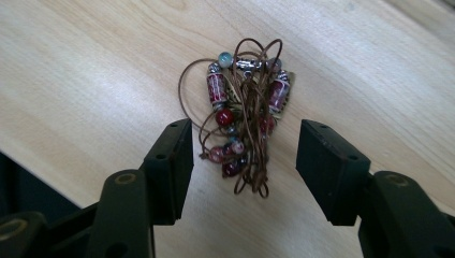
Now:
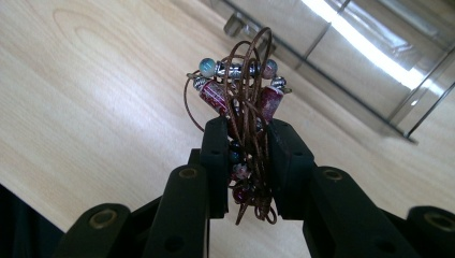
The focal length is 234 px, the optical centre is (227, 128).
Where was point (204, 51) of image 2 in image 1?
out of view
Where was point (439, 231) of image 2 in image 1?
on the gripper
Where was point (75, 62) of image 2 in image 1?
out of view
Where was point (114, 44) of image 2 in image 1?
out of view
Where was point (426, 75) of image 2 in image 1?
out of view
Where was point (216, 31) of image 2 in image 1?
out of view
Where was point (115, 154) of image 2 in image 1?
[96, 68]
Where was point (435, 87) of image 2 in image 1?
out of view
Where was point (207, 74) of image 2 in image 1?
moved
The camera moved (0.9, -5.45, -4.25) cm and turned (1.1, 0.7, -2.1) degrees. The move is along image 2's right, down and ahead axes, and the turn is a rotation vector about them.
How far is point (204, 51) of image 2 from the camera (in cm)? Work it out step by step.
Match in image 1: out of view, so can't triangulate
Depth ≈ 16.6 cm
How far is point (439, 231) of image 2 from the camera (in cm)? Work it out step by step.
Match in image 1: it moves with the camera, so can't triangulate
Depth ≈ 5.4 cm
